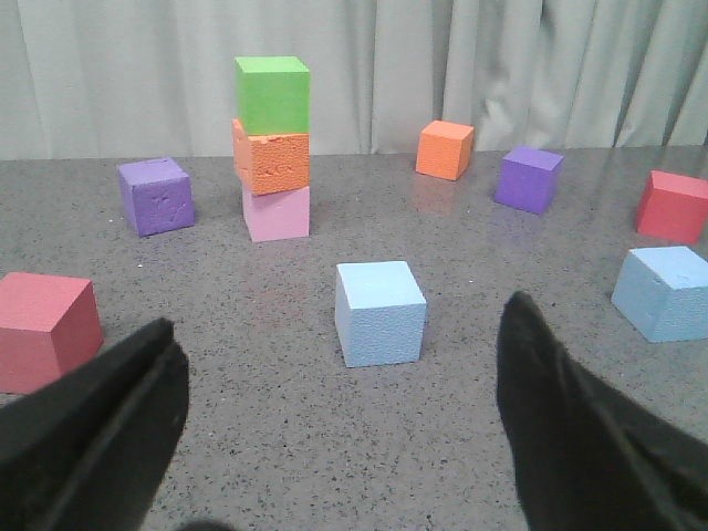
Suppose the frame gets spun around a half turn. Would the orange cube at [446, 141] then be to the left or right of the pink cube at [277, 216]?
=> left
If this photo were converted to a disparity image with closer points shown lighter, which would be lighter, the orange cube at [446, 141] or the green cube at [271, 83]?
=> the green cube
Taking horizontal pixel position as a number rising toward the right, does the orange cube at [446, 141] score lower than the green cube at [271, 83]?
=> no
After mirroring the image left-to-right, would the red foam cube at [672, 212] sit to the right or left of the pink cube at [277, 216]?
=> left
Someone behind the camera has a finger on the red foam cube at [672, 212]. Should I tell them to slide it left or right to reach the green cube at [271, 83]?
=> left
